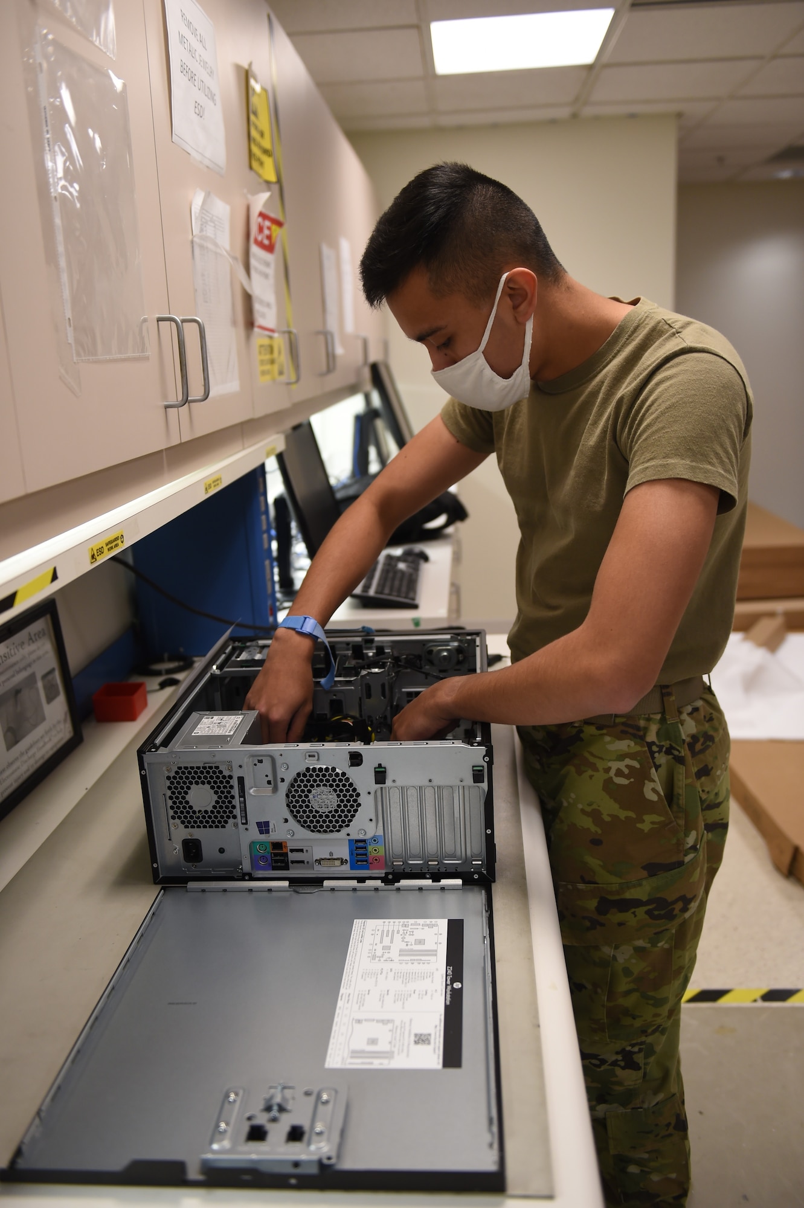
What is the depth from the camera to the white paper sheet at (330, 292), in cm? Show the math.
Edge pixels: (327, 245), (336, 353)
Real span across the line of sight ≈ 29.8 cm
Apparent span = sqrt((336 - 327)^2 + (353 - 245)^2) = 108 px
Focal length ≈ 840 px
Depth = focal length * real span / apparent span = 840 * 29.8 / 108 = 231.8 cm
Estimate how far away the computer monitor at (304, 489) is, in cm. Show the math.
Edge pixels: (309, 421), (312, 559)
Real span across the line of sight ≈ 32.8 cm
Apparent span = sqrt((312 - 309)^2 + (559 - 421)^2) = 138 px
Depth = focal length * real span / apparent span = 840 * 32.8 / 138 = 199.7 cm
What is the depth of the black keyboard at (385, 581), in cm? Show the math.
Edge pixels: (351, 596), (428, 557)
Real span across the line of sight ≈ 22.1 cm
Apparent span = sqrt((428 - 351)^2 + (596 - 557)^2) = 86 px
Depth = focal length * real span / apparent span = 840 * 22.1 / 86 = 215.9 cm
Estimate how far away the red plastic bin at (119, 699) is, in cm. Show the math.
Edge pixels: (92, 701), (147, 701)
Real span across the line of sight ≈ 9.8 cm
Apparent span = 147 - 92 = 55 px
Depth = focal length * real span / apparent span = 840 * 9.8 / 55 = 149.7 cm
